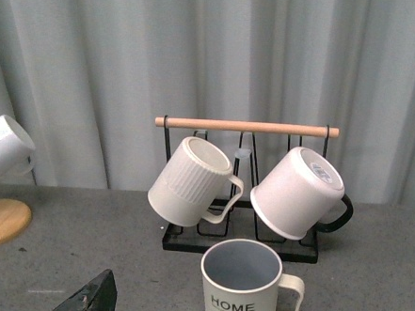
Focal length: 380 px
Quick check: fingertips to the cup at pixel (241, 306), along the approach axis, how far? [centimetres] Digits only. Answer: 18.4
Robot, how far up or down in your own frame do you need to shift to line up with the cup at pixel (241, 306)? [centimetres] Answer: 20.6 down
